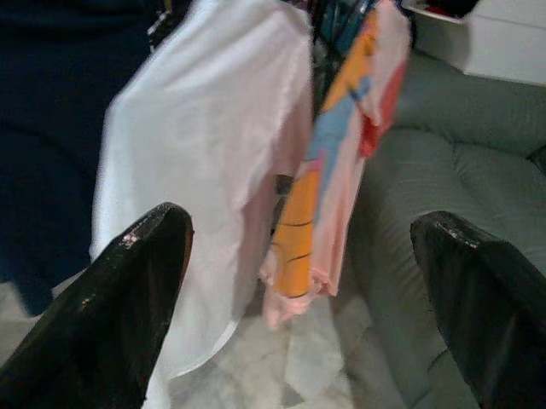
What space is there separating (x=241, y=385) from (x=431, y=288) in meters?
0.838

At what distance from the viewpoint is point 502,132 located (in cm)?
95.6

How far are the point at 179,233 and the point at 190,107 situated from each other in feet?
1.217

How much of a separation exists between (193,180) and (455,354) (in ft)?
1.456

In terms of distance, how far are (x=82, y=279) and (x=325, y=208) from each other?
0.453 m

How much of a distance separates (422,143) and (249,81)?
0.555 metres

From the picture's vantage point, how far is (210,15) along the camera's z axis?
0.402 metres

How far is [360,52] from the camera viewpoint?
43.0cm

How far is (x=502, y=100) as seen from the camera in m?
0.931

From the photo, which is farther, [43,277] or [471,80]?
[471,80]

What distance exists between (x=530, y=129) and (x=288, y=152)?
759mm

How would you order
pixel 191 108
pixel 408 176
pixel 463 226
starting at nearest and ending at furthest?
pixel 463 226 → pixel 191 108 → pixel 408 176

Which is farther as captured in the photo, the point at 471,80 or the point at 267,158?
the point at 471,80

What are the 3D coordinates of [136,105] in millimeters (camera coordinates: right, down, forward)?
(-147, -104, 374)

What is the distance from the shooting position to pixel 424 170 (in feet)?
2.683

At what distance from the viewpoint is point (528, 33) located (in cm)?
88.2

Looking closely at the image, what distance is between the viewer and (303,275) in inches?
18.61

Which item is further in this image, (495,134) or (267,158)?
(495,134)

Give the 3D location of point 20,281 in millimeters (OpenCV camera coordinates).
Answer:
(-335, 106, 462)

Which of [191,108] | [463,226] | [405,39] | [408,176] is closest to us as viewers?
[463,226]

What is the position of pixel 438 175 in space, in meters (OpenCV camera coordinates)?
(0.391, -0.063, 0.819)

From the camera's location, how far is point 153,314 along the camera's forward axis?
7.8 cm

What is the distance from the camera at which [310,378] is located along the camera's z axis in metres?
0.848
